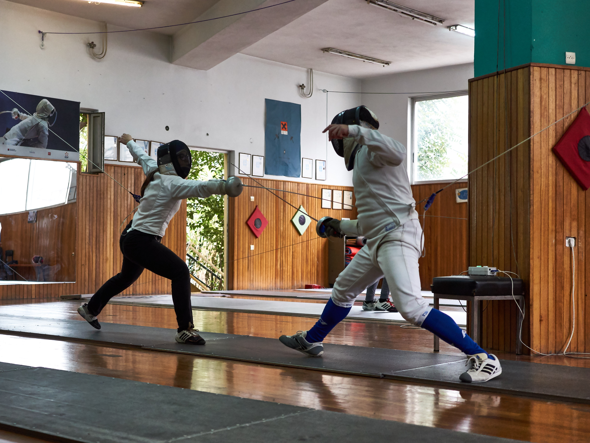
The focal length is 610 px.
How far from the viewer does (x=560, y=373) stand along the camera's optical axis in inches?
117

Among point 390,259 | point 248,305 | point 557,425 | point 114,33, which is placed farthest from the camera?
point 114,33

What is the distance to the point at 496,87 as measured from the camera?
160 inches

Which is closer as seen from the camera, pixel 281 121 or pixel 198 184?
pixel 198 184

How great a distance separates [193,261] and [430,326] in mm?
9163

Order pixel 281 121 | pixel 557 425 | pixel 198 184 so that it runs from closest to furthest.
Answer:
pixel 557 425 → pixel 198 184 → pixel 281 121

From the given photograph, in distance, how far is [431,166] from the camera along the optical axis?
36.1ft

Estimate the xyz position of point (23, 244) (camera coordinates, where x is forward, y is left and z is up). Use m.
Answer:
(7.85, 3.51, -0.30)

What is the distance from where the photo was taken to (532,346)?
12.1ft

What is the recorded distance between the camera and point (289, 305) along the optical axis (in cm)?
719

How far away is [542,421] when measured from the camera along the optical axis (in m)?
2.11

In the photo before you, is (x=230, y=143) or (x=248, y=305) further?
(x=230, y=143)

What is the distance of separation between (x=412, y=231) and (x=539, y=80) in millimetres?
1592

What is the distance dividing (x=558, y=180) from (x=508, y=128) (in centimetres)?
46

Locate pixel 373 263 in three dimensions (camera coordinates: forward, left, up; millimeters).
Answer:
(3069, -398, -211)

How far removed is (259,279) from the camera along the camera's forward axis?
10562 mm

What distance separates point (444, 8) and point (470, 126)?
4.81 metres

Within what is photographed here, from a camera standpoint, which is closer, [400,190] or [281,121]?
[400,190]

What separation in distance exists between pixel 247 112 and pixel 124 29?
2432 mm

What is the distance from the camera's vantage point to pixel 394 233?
2975mm

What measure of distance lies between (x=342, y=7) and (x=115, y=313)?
5.02m

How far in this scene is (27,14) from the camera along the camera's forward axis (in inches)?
316

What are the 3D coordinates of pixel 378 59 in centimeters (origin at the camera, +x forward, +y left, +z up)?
(1057, -146, 282)
